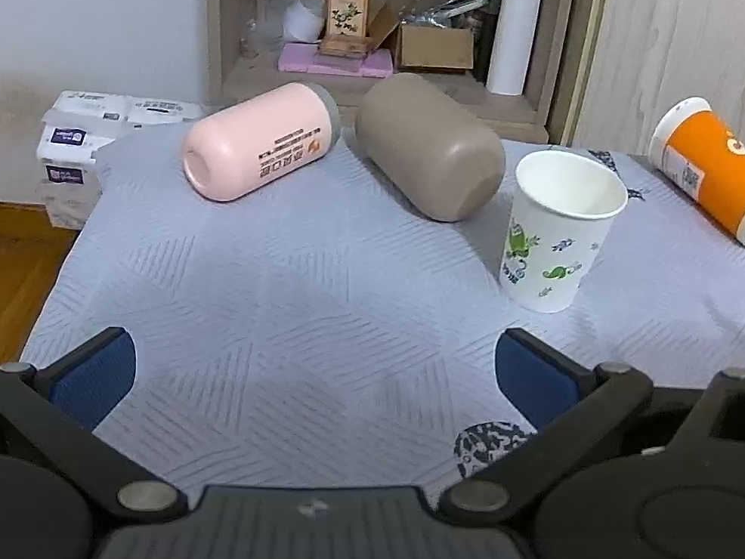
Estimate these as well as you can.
Looking at this picture, how long is the pink tumbler?
Somewhere around 12.2 centimetres.
Between the pink tumbler located at (245, 145) and the orange paper cup located at (694, 149), what's the distance?
It comes to 38.2 centimetres.
How much jaw opening does the pink tumbler require?
It's about 5.8 centimetres across.
